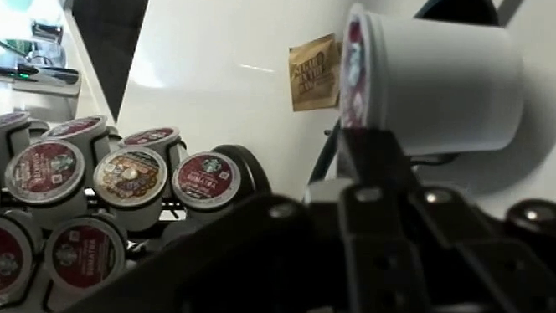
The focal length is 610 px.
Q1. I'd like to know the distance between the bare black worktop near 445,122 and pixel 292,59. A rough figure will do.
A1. Can't see any bare black worktop.

Q2. Along the viewing direction, how far away is pixel 388,38? A rough figure will do.
A2. 174 mm.

Q3. Let me know the depth of pixel 37,213. A rough figure will do.
A3. 395 mm.

